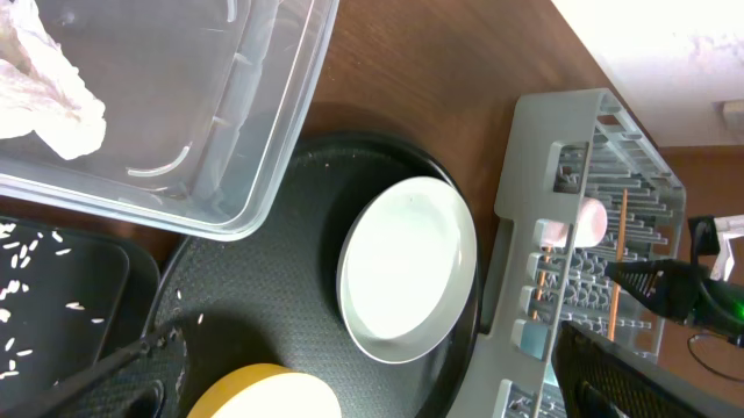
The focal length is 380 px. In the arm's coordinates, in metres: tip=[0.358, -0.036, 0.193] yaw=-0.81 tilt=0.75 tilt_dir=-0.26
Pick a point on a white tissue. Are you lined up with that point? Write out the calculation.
White tissue: pixel (50, 106)
Spot straight below the gripper: (185, 238)
Gap right in the picture ≈ -0.063 m
Gap up in the picture ≈ 0.071 m
Picture right, in the arm's axes = (cos(yaw), sin(yaw)) = (cos(-0.81), sin(-0.81)) = (0.689, -0.724)
Picture up, in the arm's axes = (-sin(yaw), cos(yaw)) = (0.724, 0.689)
Move = gap right * picture right + gap up * picture up = -0.063 * (0.689, -0.724) + 0.071 * (0.724, 0.689) = (0.008, 0.095) m
New position = tip + move = (0.358, -0.036) + (0.008, 0.095) = (0.366, 0.059) m
Distance to move = sqrt(0.008^2 + 0.095^2) = 0.095 m
Lined up (within 0.02 m)? 0.095 >= 0.02, so no
